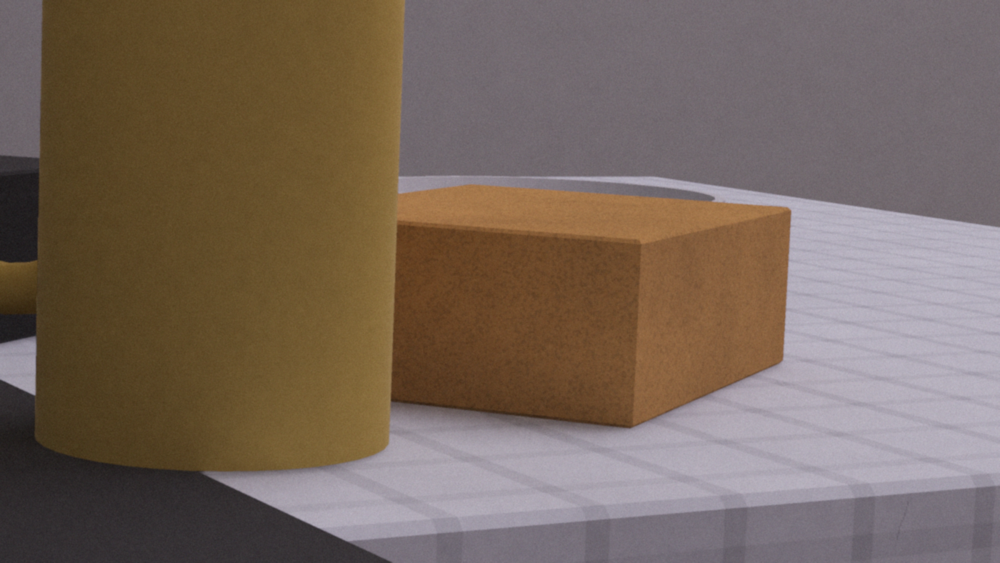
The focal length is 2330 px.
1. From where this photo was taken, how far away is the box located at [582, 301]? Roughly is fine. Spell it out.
forty-seven centimetres
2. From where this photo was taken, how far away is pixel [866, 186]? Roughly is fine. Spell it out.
three hundred seventy centimetres
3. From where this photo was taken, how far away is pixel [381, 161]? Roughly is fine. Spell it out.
forty-three centimetres
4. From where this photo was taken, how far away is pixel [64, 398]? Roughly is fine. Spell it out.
forty-two centimetres
